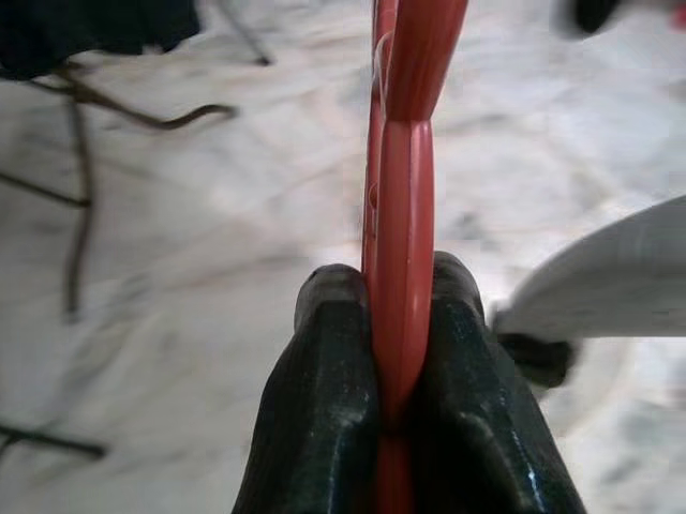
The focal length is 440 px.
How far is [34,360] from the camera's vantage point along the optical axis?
844 millimetres

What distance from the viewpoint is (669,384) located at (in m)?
0.811

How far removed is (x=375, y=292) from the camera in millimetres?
63

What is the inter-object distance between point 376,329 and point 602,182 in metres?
1.097

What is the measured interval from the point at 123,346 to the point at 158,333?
7.0 cm

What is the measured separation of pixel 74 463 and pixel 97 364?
0.174m

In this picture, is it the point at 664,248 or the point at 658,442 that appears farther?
the point at 658,442

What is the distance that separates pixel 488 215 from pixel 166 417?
0.764 m

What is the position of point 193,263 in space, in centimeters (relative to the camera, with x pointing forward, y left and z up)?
(91.6, 32.8, -1.5)

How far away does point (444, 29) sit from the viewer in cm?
5.5

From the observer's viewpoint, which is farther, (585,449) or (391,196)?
(585,449)

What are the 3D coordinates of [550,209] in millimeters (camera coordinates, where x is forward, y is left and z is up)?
(951, -441, 104)

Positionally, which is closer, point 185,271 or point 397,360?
point 397,360

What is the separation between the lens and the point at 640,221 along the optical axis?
320 mm

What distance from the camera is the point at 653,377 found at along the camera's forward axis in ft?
2.675

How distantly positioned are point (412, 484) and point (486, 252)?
2.920 feet

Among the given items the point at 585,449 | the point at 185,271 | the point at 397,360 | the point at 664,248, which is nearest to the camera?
the point at 397,360

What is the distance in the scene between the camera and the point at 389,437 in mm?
62

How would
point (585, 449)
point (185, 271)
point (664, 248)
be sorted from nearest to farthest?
point (664, 248) → point (585, 449) → point (185, 271)

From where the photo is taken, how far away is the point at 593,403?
800mm

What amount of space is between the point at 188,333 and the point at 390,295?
34.09 inches

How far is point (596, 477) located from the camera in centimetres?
76.2

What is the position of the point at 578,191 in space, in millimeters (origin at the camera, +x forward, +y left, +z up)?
(972, -514, 148)
